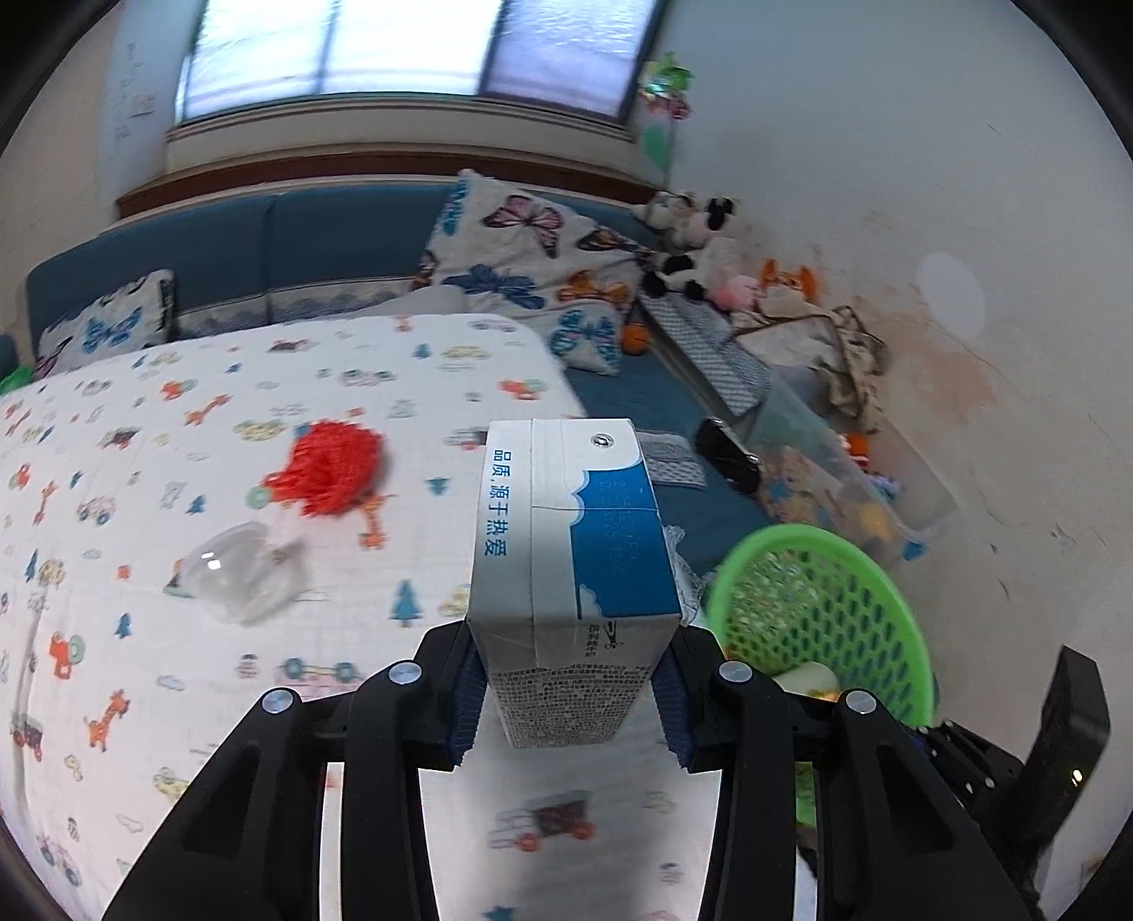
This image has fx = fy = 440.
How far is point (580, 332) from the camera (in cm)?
103.4
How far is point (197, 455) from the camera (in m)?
0.26
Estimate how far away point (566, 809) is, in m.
0.18
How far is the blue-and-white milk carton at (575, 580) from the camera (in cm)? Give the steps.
True size ≈ 4.0 cm
Edge pixels: (472, 586), (673, 575)
Apparent size = √((673 − 472)² + (586 − 575)²) = 201 px
Depth = focal length × true size ÷ apparent size = 440 × 4.0 ÷ 201 = 8.8 cm
